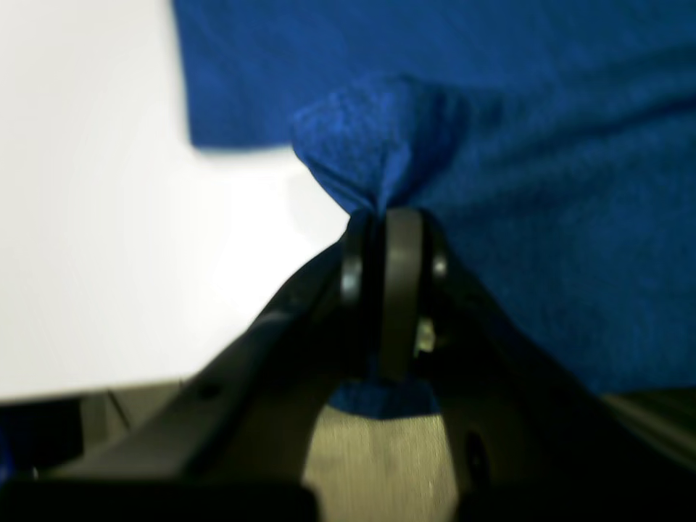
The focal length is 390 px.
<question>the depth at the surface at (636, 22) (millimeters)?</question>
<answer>130 mm</answer>
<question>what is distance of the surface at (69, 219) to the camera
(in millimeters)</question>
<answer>161 mm</answer>
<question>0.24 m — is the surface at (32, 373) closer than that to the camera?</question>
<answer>Yes</answer>
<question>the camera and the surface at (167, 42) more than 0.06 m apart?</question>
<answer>Yes</answer>
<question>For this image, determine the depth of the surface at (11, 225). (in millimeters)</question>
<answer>164 mm</answer>
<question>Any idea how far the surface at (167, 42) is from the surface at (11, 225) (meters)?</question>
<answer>0.091 m</answer>
